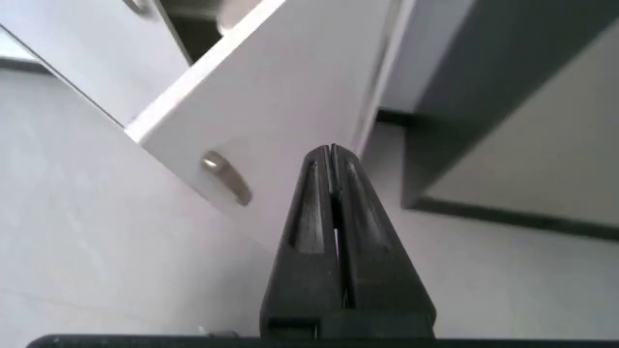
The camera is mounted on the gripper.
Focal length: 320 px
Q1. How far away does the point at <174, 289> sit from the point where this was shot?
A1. about 87.4 cm

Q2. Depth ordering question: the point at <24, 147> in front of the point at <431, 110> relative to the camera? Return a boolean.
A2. false

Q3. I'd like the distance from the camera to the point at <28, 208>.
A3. about 97.4 cm

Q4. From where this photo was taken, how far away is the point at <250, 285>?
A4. about 88.4 cm

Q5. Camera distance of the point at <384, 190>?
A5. about 99.9 cm

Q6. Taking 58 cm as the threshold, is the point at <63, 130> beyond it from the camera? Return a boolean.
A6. true

